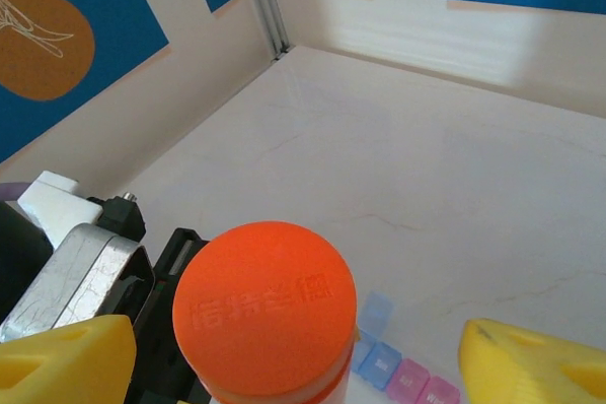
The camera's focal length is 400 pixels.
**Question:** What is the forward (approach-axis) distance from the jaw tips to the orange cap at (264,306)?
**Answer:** 11 mm.

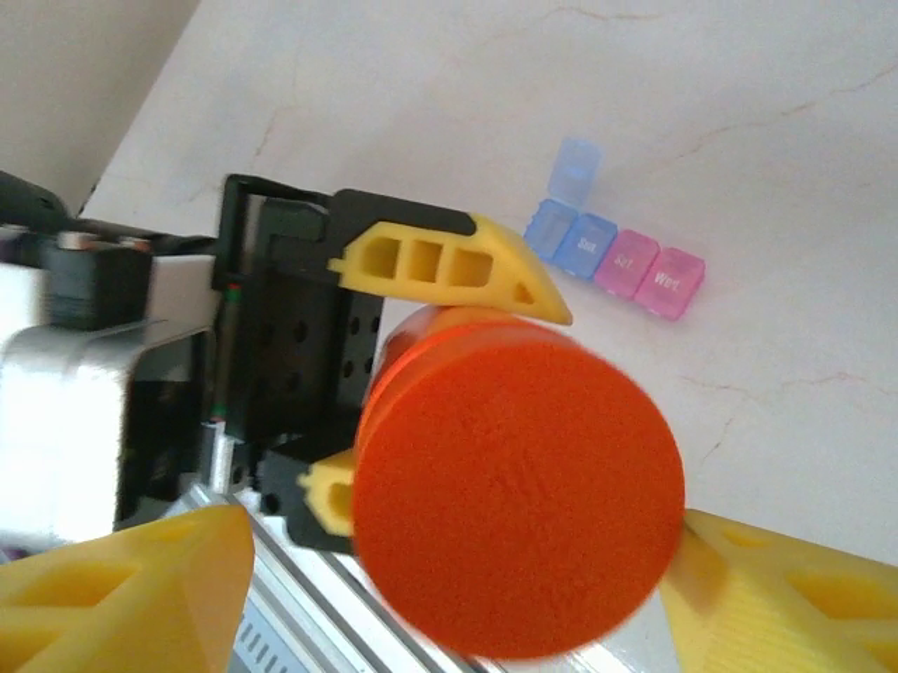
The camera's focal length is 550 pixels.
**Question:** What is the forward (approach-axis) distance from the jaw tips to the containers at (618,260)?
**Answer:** 261 mm.

